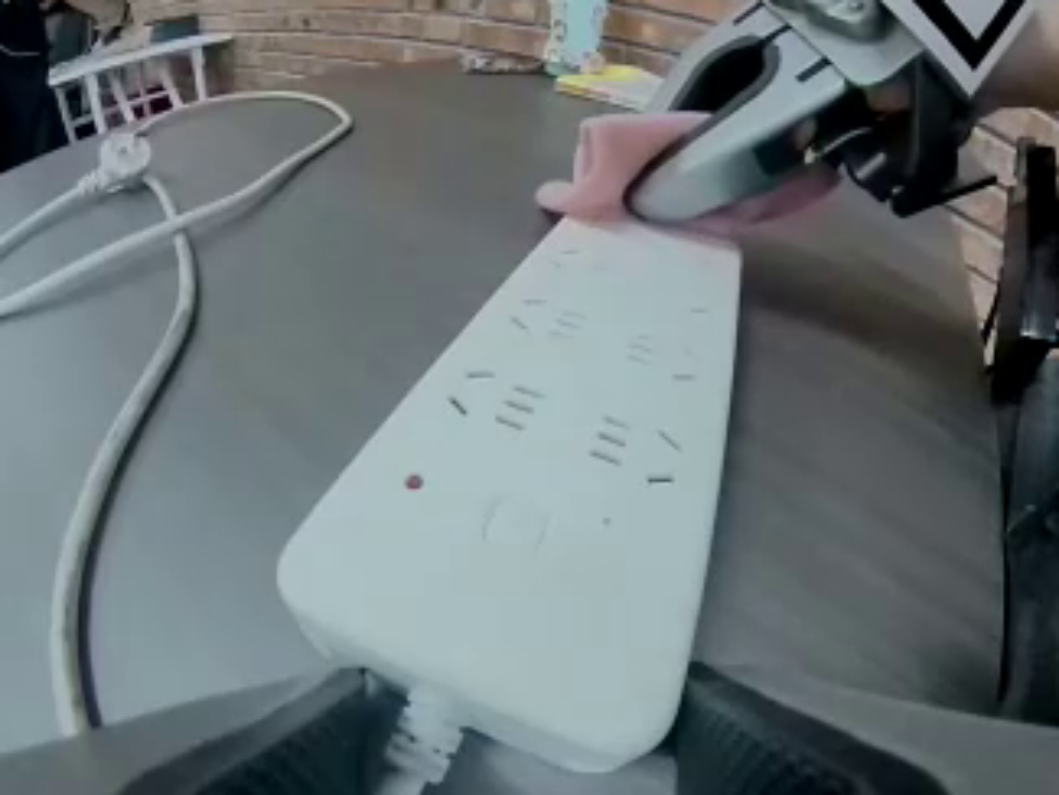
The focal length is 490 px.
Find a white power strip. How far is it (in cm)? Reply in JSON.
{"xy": [509, 552], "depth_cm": 9.9}
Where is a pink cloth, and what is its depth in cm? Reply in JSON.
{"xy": [610, 154], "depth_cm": 18.5}
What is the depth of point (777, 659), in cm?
11.4
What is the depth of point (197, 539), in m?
0.124
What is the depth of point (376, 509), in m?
0.102
